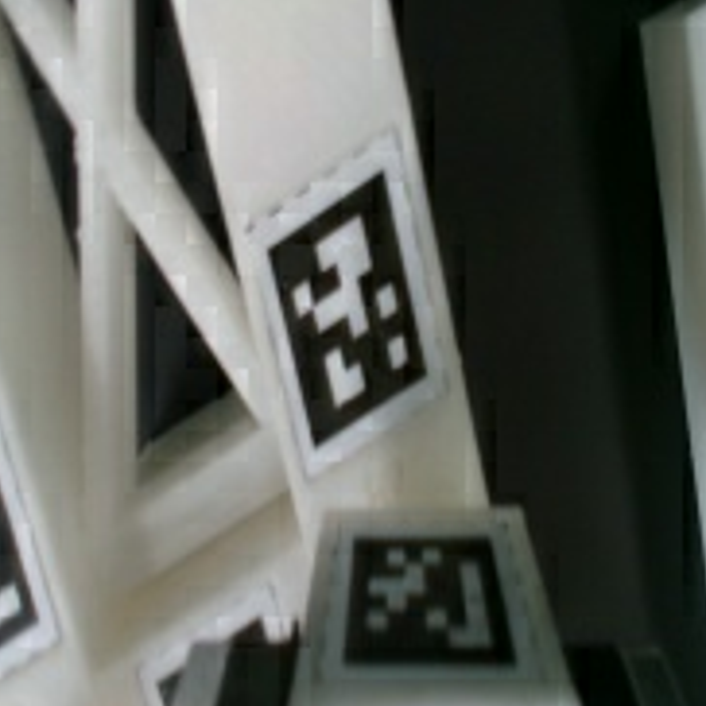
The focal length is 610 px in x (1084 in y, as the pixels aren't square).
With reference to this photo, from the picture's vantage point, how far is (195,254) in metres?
0.11

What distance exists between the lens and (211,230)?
19.6 centimetres

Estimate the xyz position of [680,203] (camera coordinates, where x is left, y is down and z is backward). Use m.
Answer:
(-0.094, -0.024, -0.173)

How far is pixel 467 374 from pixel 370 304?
0.342 feet

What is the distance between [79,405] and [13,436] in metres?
0.01

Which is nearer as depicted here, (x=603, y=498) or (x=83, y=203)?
(x=83, y=203)

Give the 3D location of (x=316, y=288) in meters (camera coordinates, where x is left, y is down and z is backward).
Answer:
(0.006, -0.006, -0.101)

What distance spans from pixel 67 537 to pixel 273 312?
47 millimetres

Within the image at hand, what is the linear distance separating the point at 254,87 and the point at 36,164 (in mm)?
54

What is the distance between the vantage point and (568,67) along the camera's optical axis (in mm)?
184

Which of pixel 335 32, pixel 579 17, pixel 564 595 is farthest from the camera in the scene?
pixel 564 595

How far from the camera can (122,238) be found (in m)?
0.12

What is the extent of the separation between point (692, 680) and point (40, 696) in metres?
0.20

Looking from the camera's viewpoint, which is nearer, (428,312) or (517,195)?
(428,312)

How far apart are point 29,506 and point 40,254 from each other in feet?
0.09

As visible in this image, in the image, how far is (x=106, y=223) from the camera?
11.3 cm

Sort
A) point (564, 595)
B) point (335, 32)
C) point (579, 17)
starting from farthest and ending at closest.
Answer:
point (564, 595) > point (579, 17) > point (335, 32)

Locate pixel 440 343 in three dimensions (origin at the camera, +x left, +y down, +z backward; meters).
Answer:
(-0.014, -0.001, -0.100)

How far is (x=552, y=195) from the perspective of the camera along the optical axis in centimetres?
18.9

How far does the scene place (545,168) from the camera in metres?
0.19

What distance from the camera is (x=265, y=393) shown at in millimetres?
114

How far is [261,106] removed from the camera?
9.7 cm

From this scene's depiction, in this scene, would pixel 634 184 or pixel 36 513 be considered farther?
pixel 634 184
